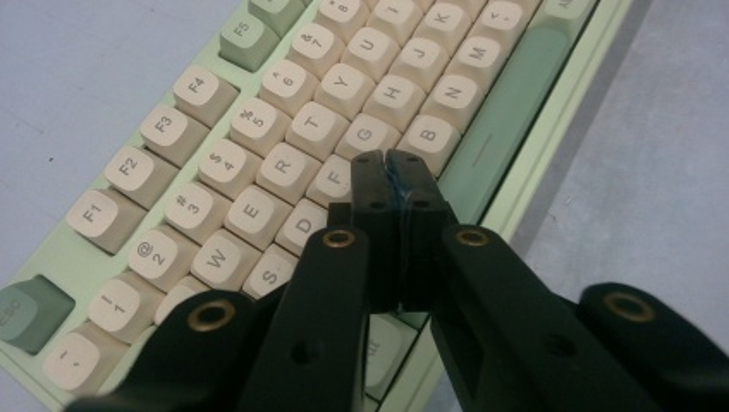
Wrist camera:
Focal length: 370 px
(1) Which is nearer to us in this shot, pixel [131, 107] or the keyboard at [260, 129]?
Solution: The keyboard at [260, 129] is closest.
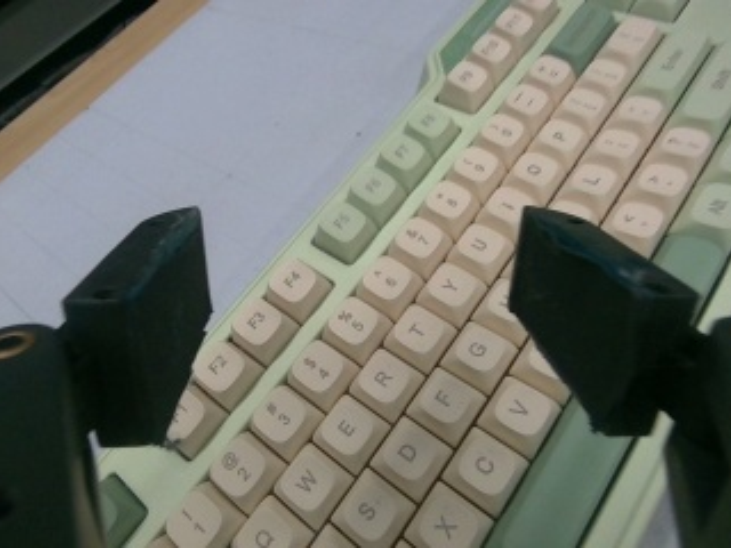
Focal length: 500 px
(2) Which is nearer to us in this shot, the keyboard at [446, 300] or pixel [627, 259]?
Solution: Pixel [627, 259] is closest.
